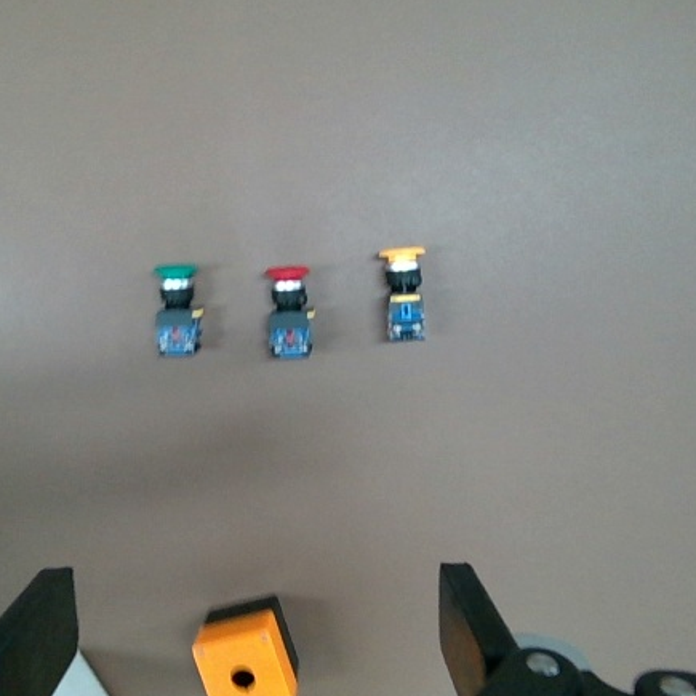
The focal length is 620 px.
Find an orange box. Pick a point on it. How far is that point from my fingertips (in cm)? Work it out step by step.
Where the fingertips would meet: at (257, 576), depth: about 16.4 cm
Orange box: at (247, 660), depth: about 54.2 cm
Ahead = object depth - fingertip depth = 54.2 - 16.4 = 37.8 cm
Right of the fingertips: about -3.4 cm
Down from the fingertips: about 21.2 cm
Straight-line distance = sqrt(ahead^2 + right^2 + down^2) = sqrt(37.8^2 + (-3.4)^2 + 21.2^2) = 43.5 cm
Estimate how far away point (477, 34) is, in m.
0.510
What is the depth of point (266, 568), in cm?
59.4
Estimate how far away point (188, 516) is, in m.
0.592
